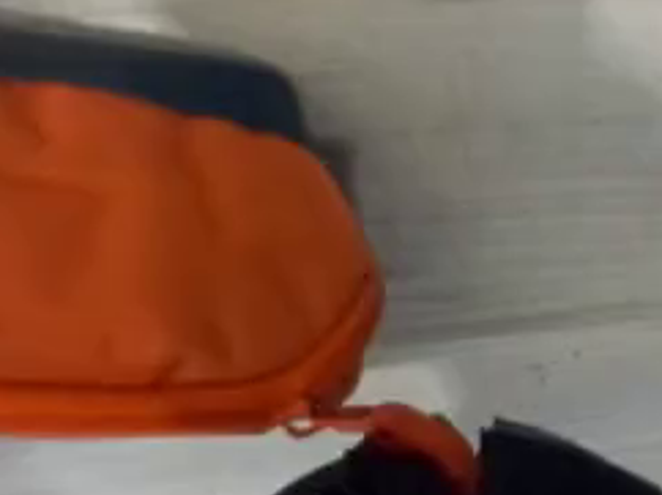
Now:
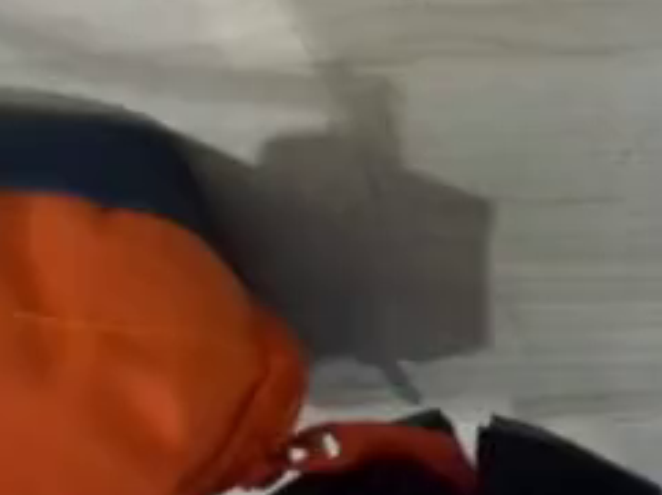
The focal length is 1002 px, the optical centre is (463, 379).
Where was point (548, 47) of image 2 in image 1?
out of view
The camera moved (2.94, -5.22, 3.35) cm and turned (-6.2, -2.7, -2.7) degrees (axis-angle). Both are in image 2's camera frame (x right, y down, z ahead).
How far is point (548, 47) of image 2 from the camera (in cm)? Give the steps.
In image 1: out of view, so can't triangulate
Estimated depth ≈ 18.5 cm
